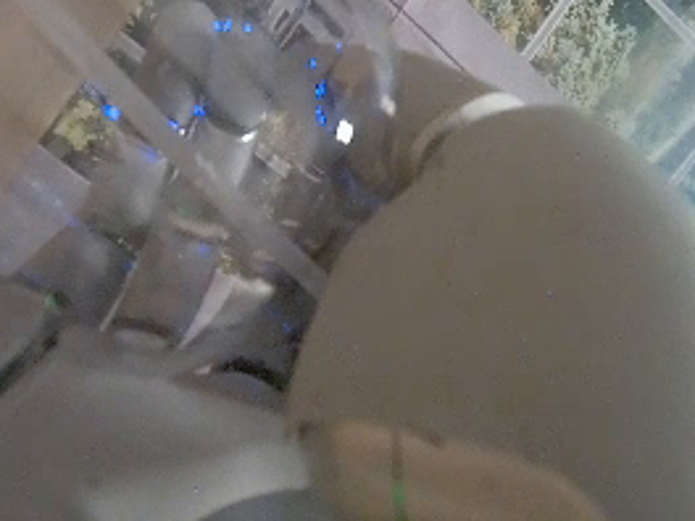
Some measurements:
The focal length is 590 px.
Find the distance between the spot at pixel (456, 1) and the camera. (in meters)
0.531m
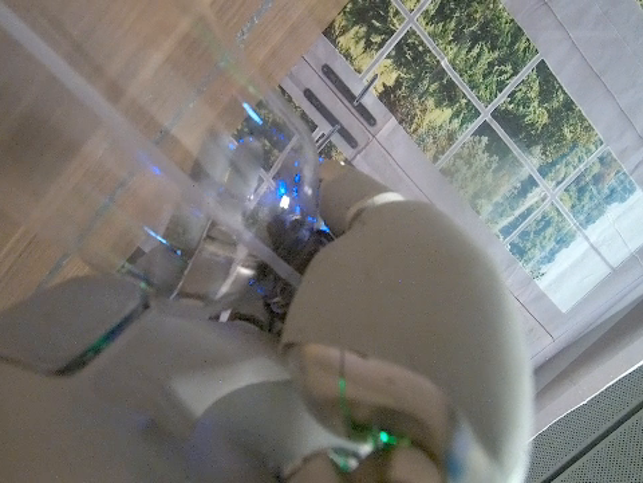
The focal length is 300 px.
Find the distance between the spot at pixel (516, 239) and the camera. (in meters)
0.618m
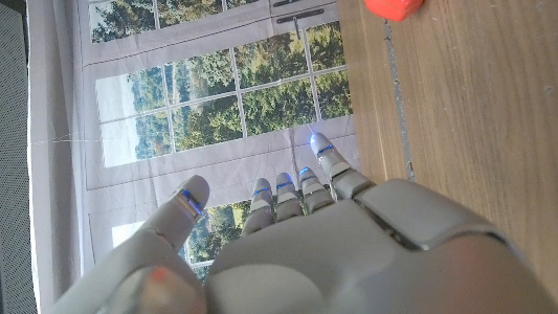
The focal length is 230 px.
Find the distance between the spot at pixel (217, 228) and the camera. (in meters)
0.598m
